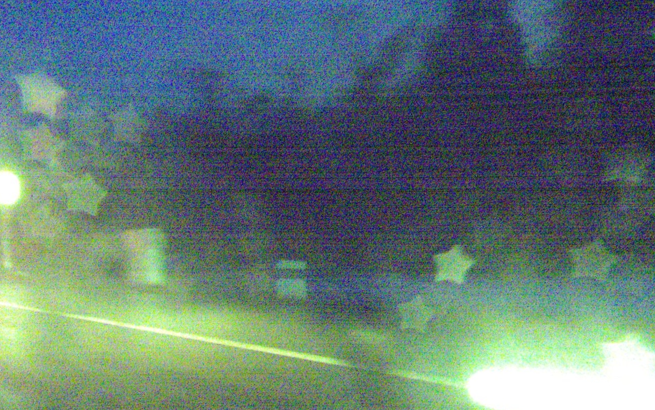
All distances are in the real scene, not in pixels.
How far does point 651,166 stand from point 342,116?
17.3m

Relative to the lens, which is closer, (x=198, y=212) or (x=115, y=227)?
(x=198, y=212)

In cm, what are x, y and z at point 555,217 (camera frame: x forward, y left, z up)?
(1586, -669, -38)

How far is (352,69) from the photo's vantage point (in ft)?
6.32

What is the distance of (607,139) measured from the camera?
16.6 metres

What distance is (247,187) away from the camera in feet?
79.2

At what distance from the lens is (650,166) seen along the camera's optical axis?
1378 cm

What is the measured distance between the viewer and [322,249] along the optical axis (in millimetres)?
18292

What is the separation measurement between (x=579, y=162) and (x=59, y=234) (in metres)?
25.8

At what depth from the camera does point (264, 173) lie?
21.2m

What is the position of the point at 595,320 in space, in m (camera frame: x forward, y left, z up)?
(10.35, -5.18, -2.19)

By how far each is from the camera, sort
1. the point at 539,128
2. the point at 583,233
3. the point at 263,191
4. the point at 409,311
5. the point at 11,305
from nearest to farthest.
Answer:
the point at 409,311, the point at 11,305, the point at 583,233, the point at 539,128, the point at 263,191

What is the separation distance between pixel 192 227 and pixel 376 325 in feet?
39.1

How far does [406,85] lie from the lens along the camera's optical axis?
138 cm

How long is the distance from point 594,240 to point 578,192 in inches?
56.6

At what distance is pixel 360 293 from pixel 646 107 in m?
10.1

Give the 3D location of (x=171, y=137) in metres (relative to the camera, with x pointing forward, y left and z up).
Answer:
(31.24, 9.69, 4.06)

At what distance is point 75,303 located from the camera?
39.4ft

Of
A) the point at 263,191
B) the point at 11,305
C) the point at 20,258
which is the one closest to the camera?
the point at 11,305

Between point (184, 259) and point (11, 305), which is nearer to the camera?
point (11, 305)

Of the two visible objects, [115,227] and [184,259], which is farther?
[115,227]

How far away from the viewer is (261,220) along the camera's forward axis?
19.9m

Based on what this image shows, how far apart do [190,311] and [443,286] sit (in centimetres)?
707
